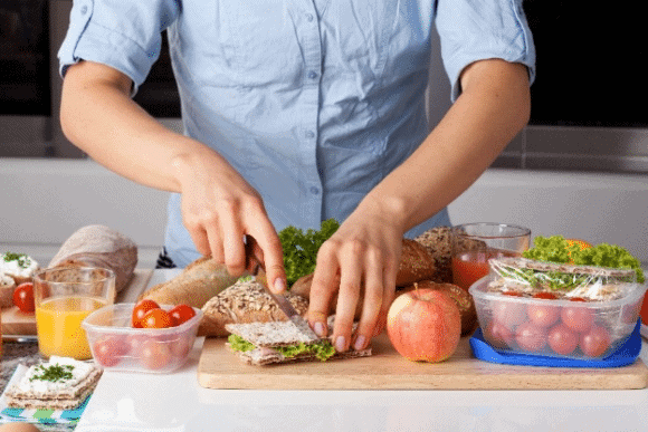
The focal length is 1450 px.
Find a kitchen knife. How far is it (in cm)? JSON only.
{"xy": [276, 297], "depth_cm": 154.6}
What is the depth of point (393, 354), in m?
1.54
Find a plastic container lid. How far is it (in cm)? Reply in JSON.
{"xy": [559, 362], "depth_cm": 150.3}
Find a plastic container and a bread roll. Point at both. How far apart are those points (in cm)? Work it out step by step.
Plastic container: at (555, 323), depth ≈ 149.8 cm
Bread roll: at (244, 308), depth ≈ 160.7 cm
Gap across the image ≈ 32.7 cm
Depth gap = 160.7 − 149.8 = 10.9 cm
Total distance = √(gap across the image² + depth gap²) = √(32.7² + 10.9²) = 34.5 cm
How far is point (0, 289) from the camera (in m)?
1.77
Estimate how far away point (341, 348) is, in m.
1.49
